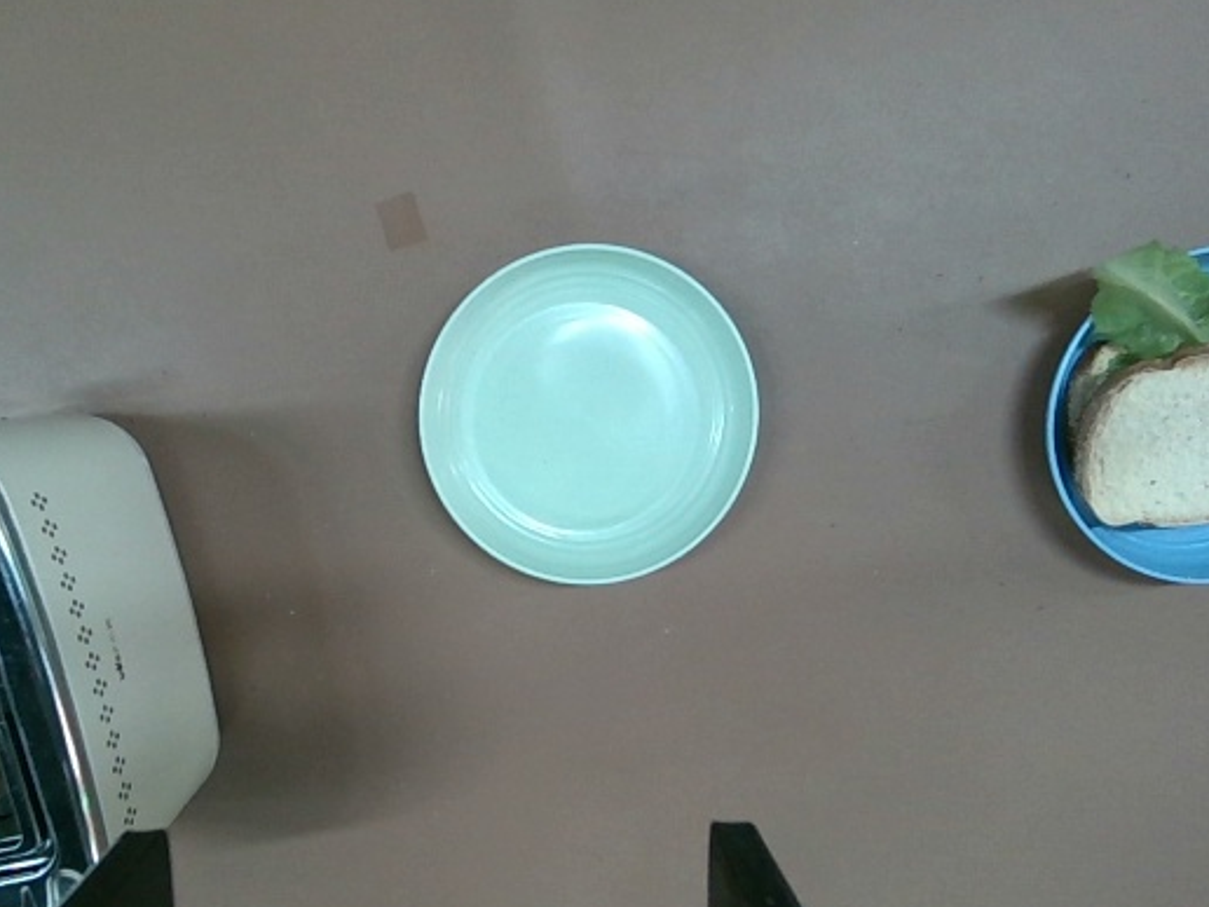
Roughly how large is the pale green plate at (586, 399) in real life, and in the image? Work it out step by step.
Physical size ≈ 20.0 cm
Opposite edges: (589, 244), (589, 582)
Apparent size = 582 − 244 = 338 px
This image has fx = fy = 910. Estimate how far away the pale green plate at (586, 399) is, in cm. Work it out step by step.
Depth = focal length × physical size / apparent size = 910 × 20.0 / 338 = 53.8 cm
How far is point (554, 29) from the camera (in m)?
0.528
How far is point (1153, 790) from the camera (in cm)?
58.7
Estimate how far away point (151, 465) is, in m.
0.564
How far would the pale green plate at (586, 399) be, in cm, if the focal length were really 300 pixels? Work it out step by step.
Depth = focal length × physical size / apparent size = 300 × 20.0 / 338 = 17.8 cm
